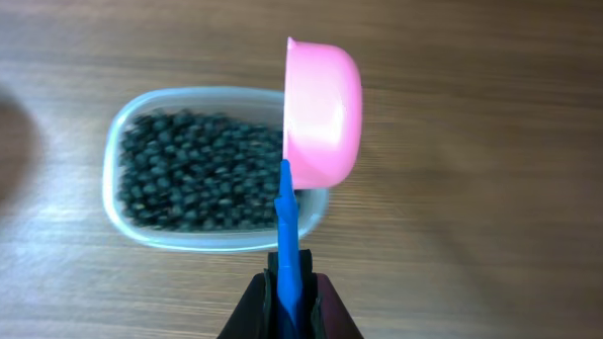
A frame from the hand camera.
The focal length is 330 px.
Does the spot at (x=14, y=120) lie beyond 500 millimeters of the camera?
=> Nope.
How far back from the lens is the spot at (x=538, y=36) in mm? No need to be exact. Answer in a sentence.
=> The depth is 380 millimeters.
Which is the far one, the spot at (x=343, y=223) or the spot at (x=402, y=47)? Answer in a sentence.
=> The more distant is the spot at (x=402, y=47).
